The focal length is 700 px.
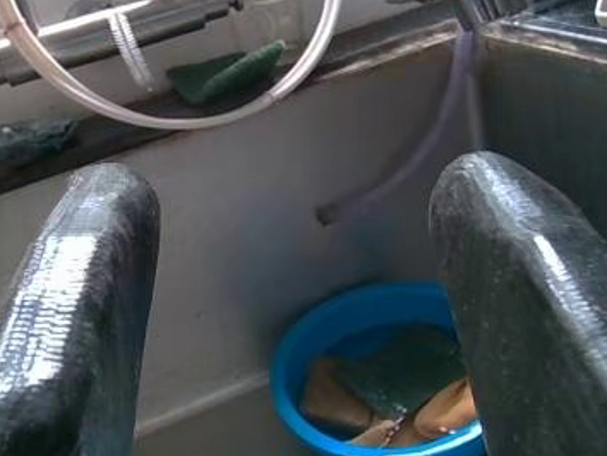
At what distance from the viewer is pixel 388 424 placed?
455 mm

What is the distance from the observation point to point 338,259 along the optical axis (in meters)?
0.526

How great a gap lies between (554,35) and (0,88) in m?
0.354

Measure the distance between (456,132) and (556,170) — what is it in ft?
0.287

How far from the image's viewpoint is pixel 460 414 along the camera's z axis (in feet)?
1.473

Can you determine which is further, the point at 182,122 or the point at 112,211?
the point at 182,122

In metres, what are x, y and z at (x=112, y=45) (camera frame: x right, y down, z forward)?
(-0.121, -0.116, 0.418)

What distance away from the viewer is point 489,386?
0.281 ft

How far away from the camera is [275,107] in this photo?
46.0 centimetres

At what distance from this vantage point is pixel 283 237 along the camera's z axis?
50.3cm

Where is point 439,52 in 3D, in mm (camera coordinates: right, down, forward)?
(97, -126, 488)

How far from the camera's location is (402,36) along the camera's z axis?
19.34 inches

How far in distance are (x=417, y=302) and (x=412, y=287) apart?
1.2 cm

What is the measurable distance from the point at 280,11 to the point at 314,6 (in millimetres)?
26

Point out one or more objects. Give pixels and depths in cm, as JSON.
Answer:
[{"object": "blue bowl", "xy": [390, 383], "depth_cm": 48.6}]

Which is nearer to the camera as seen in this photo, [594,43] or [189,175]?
[594,43]

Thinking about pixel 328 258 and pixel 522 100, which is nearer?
pixel 522 100

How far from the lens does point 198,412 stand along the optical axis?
52.8 centimetres
